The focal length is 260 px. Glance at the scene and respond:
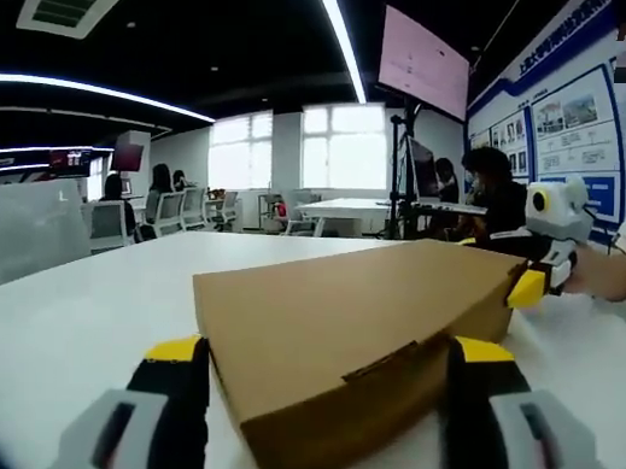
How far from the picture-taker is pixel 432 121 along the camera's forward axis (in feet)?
13.221

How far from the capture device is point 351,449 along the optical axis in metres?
0.097

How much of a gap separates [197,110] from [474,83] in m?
5.038

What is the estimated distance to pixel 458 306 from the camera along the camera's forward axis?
5.30 inches

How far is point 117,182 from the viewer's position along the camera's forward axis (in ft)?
6.439

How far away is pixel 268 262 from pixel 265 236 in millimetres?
303

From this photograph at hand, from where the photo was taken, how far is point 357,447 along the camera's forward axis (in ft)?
0.328

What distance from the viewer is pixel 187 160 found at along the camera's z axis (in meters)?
5.194

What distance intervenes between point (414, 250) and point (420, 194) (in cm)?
62.8

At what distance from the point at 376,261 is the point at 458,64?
120.6 cm

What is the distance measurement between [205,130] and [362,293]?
5943 millimetres

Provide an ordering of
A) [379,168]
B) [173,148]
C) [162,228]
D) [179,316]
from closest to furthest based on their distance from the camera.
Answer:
[179,316]
[162,228]
[379,168]
[173,148]

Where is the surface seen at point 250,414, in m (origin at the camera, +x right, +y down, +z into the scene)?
(-0.021, 0.057, 0.065)

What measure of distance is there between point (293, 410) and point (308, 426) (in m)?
0.014

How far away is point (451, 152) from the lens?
403.7 centimetres

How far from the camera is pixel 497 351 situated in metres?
0.077

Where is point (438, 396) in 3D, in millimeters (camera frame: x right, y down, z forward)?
(89, 117, 140)

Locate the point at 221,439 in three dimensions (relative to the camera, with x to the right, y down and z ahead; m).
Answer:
(-0.064, 0.139, 0.122)

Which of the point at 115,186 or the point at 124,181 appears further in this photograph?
the point at 124,181

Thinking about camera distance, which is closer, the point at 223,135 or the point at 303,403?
the point at 303,403

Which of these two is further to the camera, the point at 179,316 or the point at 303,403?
the point at 179,316

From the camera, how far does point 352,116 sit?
4.489 m

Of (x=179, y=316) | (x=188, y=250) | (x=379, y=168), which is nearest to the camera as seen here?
(x=179, y=316)
